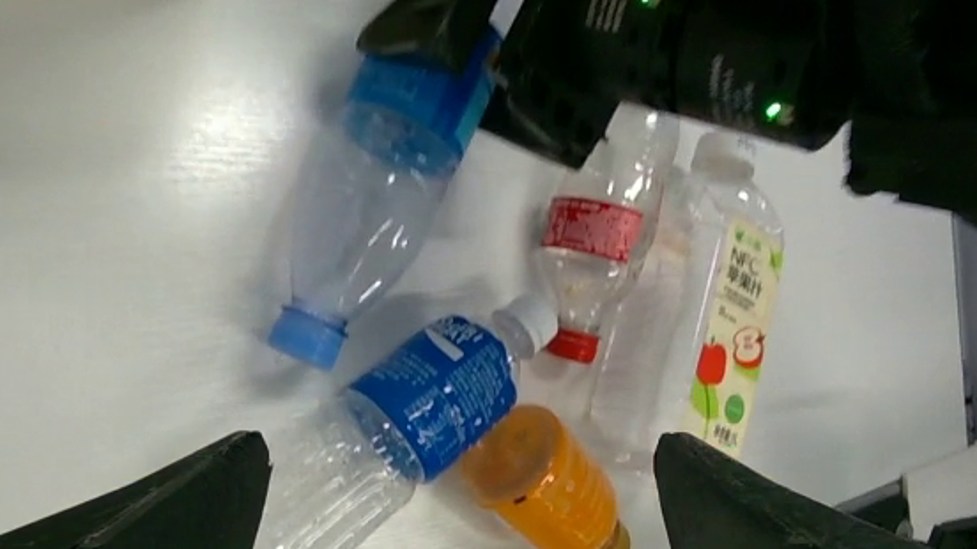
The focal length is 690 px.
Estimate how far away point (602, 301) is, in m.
0.407
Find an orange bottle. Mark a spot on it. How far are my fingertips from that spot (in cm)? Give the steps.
Where the fingertips would meet: pixel (459, 445), depth ≈ 14.9 cm
Orange bottle: pixel (530, 473), depth ≈ 34.6 cm
Forward = object depth − fingertip depth = 34.6 − 14.9 = 19.7 cm
Right of the fingertips ≈ 2.8 cm
Down from the fingertips ≈ 3.6 cm
Total distance = √(forward² + right² + down²) = √(19.7² + 2.8² + 3.6²) = 20.2 cm
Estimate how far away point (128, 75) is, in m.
0.311
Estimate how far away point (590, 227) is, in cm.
38.9
